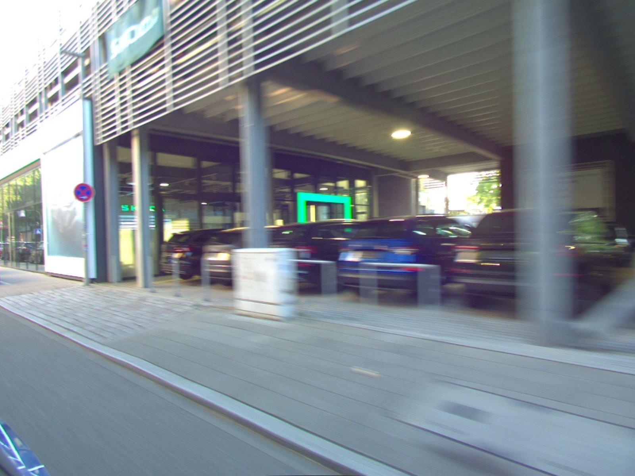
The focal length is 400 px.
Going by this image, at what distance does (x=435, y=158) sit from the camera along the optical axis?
2146 cm

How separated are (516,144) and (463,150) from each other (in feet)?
8.17

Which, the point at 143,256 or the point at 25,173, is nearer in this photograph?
the point at 143,256

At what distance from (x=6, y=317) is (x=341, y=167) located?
56.3 ft

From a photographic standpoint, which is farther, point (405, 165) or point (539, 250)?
point (405, 165)

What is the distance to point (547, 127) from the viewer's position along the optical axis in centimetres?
435

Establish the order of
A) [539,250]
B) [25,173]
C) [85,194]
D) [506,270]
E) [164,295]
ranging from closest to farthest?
1. [539,250]
2. [506,270]
3. [164,295]
4. [85,194]
5. [25,173]

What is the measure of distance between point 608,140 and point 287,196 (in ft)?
64.7

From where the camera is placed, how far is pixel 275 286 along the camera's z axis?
244 inches

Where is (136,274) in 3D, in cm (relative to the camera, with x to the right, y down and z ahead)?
(-631, 125, 1386)

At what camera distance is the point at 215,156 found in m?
16.3

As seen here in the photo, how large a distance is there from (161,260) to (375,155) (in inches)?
489

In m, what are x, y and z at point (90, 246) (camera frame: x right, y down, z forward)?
(-7.33, 0.28, 12.81)

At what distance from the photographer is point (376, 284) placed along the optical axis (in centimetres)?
711

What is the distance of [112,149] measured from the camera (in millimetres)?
12957

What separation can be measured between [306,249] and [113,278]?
26.0 feet

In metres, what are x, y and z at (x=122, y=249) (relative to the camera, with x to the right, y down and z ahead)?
(-6.65, 0.39, 13.54)

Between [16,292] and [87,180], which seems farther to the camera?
[87,180]

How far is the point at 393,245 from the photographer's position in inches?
269

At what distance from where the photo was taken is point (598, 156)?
1684cm

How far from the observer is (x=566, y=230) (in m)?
4.35

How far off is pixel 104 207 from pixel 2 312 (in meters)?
4.95

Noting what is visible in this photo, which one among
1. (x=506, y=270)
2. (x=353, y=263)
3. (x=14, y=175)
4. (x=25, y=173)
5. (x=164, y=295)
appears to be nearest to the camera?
(x=506, y=270)
